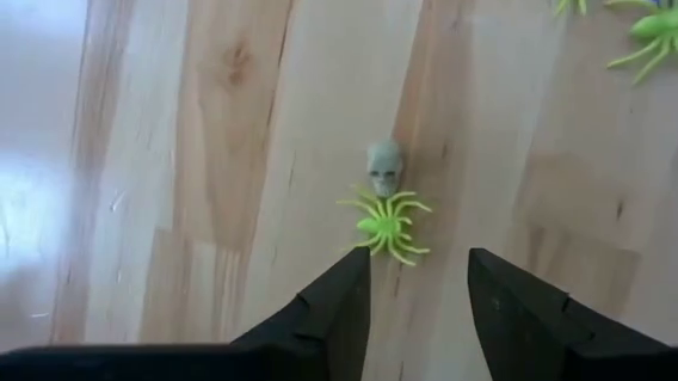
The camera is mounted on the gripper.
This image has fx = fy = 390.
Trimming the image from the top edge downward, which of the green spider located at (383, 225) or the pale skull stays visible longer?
The green spider.
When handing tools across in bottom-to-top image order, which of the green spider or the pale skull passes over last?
The pale skull.
